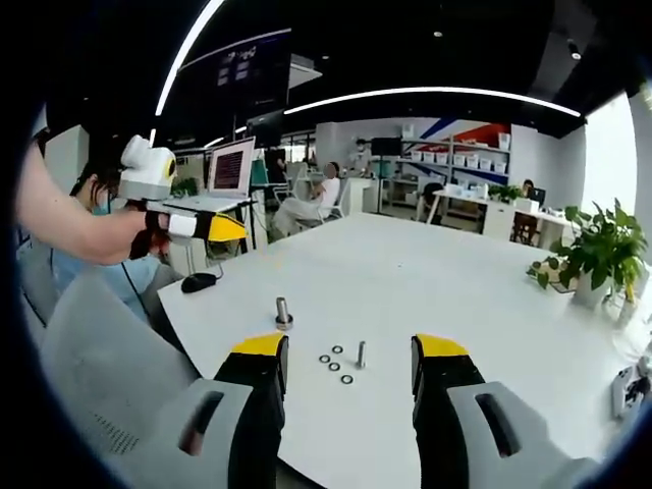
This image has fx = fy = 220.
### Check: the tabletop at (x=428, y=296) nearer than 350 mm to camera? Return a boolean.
False

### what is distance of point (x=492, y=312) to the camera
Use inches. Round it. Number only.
16

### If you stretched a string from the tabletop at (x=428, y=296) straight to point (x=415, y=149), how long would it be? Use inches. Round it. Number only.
215

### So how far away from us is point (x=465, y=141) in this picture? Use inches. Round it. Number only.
167

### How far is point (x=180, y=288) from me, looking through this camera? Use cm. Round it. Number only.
46

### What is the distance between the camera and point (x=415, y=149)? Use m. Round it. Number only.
5.02

